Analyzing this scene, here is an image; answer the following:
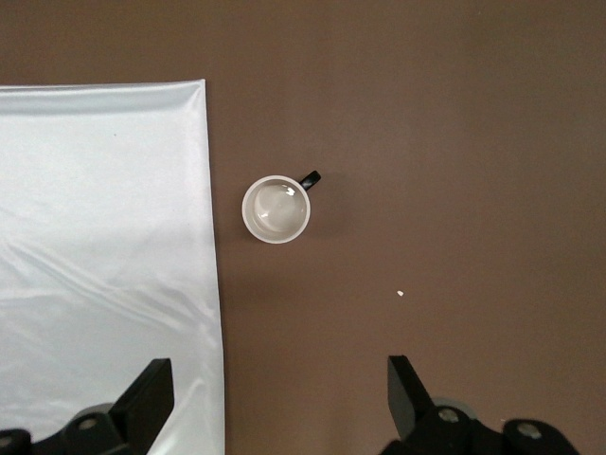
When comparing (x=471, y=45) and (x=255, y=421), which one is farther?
(x=255, y=421)

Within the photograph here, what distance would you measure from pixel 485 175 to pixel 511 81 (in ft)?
0.498

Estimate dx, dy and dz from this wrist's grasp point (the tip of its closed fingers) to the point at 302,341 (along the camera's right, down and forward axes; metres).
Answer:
(0.006, 0.129, 0.449)

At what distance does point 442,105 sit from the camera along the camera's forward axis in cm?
57.4

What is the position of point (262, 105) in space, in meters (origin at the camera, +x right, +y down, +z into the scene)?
(-0.067, -0.195, 0.578)

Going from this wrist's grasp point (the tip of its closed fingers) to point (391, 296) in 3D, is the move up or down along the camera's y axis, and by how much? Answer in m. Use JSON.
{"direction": "down", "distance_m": 0.051}

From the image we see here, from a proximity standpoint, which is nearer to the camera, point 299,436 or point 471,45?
point 471,45

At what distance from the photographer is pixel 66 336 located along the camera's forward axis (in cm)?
61.7

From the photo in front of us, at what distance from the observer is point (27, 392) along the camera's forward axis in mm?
626

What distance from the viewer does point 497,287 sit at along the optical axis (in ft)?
1.975

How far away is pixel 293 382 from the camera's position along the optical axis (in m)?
0.619

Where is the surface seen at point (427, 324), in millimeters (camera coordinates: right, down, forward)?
(203, 159, 608)

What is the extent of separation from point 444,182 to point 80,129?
58.9 cm

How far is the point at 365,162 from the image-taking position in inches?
23.02

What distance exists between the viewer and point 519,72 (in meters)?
0.568

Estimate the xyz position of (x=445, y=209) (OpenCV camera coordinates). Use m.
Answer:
(0.226, -0.031, 0.590)

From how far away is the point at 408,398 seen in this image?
0.117 m

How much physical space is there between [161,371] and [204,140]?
498 millimetres

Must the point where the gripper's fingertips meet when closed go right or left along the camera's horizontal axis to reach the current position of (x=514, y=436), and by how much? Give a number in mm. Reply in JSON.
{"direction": "right", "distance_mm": 65}

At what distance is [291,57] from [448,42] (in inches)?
9.66

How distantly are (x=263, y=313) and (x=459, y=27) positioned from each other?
54.8 centimetres

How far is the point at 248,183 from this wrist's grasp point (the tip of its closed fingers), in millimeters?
455

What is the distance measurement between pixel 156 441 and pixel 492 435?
26.95 inches

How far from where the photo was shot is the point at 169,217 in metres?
0.596
